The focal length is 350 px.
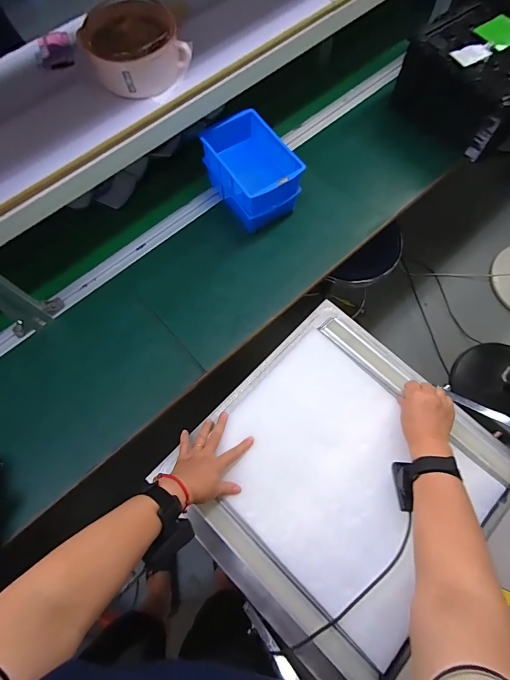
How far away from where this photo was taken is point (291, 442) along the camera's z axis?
0.61 m

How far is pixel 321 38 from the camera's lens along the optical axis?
697 mm

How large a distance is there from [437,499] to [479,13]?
97.7 cm

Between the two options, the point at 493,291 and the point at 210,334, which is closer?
the point at 210,334

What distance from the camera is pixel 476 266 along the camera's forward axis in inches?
60.84

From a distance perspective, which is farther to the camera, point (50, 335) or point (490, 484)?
point (50, 335)

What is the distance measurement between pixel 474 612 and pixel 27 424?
2.267 ft

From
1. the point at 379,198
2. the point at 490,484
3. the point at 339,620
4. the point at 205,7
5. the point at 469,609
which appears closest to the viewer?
the point at 469,609

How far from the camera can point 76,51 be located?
24.10 inches

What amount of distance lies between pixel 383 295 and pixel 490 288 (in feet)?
1.65

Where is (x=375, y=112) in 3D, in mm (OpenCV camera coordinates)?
(296, -557, 859)

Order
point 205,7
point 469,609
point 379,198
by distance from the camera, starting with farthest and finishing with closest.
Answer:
point 379,198 > point 205,7 > point 469,609

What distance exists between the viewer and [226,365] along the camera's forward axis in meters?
0.67

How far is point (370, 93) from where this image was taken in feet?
2.86

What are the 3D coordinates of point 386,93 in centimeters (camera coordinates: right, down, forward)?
(32.3, -60.6, 86.1)

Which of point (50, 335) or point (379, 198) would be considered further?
point (379, 198)

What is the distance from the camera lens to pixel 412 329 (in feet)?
4.62

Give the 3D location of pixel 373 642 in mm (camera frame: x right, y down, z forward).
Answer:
(171, 438, 506)

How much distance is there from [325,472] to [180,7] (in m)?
0.87

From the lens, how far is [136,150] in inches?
24.08

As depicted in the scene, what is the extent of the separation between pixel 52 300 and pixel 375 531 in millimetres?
732

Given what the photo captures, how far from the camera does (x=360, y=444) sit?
61.5cm

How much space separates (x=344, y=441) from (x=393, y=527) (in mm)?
150
